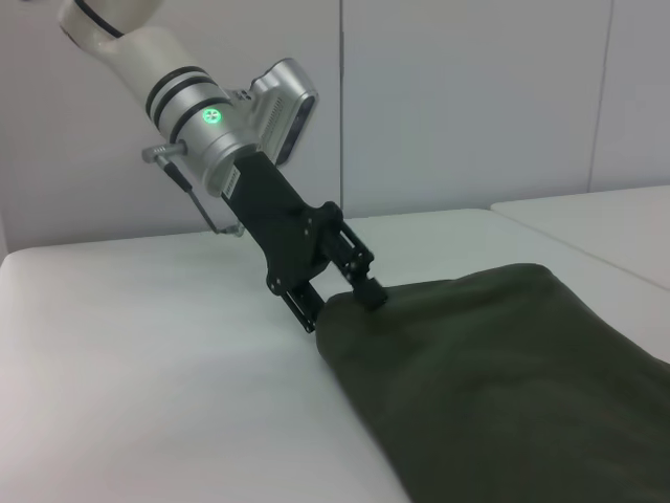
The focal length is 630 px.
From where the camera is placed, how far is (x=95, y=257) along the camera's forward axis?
0.680 meters

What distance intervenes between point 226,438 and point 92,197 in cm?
46.1

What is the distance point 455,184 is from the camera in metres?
0.888

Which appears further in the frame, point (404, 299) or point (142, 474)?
point (404, 299)

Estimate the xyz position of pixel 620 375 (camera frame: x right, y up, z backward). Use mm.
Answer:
(186, -82, -427)

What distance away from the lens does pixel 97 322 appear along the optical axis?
52.1cm

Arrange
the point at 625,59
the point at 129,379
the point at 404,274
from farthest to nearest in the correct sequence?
the point at 625,59 → the point at 404,274 → the point at 129,379

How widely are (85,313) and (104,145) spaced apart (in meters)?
0.260

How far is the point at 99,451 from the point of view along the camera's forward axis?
35.8 centimetres

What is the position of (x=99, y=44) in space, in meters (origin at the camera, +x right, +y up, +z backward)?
(-0.183, 0.158, -0.487)

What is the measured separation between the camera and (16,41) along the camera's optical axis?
0.667 meters

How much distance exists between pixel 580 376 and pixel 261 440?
214 millimetres

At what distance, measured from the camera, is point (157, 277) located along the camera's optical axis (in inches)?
24.50

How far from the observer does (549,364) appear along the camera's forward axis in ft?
1.436

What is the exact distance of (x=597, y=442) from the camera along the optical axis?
1.164 ft

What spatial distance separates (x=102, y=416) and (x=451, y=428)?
211 millimetres

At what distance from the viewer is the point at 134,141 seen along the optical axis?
73.4 centimetres

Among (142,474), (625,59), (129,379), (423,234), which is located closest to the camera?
(142,474)

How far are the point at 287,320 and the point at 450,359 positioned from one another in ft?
0.497

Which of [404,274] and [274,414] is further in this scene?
[404,274]

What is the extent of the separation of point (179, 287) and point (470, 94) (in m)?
0.479

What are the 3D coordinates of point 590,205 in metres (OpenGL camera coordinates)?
(0.346, 0.065, -0.884)

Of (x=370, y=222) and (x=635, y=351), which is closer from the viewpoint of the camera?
(x=635, y=351)
